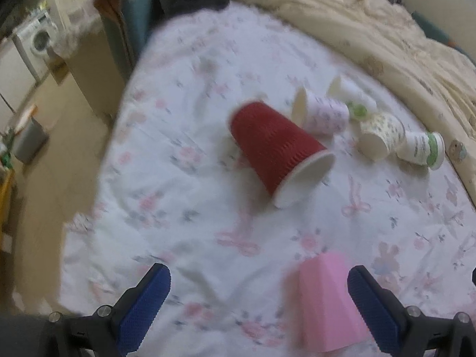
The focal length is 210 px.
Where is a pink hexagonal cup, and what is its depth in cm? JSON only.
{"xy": [333, 323], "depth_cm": 16.0}
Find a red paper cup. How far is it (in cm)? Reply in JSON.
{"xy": [290, 162], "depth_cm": 19.2}
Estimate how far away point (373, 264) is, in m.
0.240
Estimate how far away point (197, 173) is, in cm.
25.6
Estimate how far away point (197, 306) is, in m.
0.201
